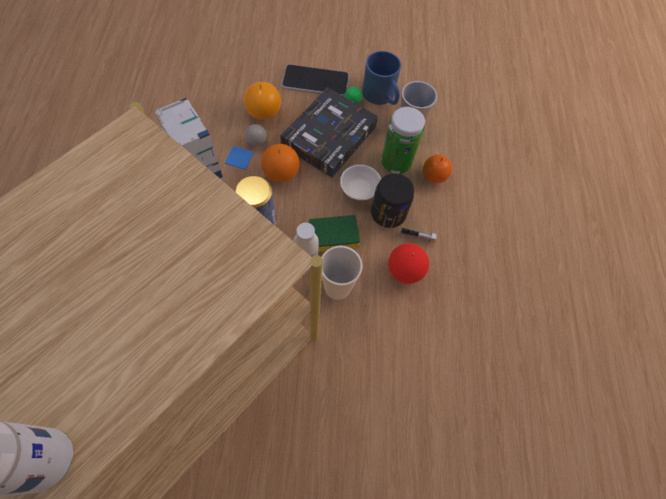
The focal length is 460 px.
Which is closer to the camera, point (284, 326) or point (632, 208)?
point (284, 326)

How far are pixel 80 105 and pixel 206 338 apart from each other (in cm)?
80.7

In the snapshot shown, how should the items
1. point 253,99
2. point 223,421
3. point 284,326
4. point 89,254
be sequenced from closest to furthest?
1. point 89,254
2. point 284,326
3. point 223,421
4. point 253,99

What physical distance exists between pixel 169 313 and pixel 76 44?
937 mm

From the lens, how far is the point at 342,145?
0.957 m

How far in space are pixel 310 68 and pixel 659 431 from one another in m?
1.002

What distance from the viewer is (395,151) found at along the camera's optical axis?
91.0 centimetres

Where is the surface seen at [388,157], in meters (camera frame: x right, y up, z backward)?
(0.113, 0.188, -0.939)

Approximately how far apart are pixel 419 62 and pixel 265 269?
82.6 cm

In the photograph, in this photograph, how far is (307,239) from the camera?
0.756 meters

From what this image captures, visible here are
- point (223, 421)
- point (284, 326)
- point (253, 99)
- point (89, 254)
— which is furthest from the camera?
point (253, 99)

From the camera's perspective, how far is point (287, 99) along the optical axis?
3.448 ft

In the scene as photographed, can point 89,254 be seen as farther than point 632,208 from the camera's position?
No

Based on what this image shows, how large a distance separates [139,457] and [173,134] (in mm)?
506

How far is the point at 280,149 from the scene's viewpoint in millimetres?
905

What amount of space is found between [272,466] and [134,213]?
1.500ft

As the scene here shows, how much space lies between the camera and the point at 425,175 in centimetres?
95.0

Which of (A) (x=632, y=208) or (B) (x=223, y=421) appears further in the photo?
(A) (x=632, y=208)

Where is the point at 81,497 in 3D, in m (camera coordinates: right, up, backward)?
(-0.303, -0.299, -0.552)

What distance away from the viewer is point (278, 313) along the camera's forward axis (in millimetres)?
659

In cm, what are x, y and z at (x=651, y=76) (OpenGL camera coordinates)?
(78.7, 42.9, -113.5)

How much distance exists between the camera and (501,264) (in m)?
0.899

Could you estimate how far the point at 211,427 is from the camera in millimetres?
746
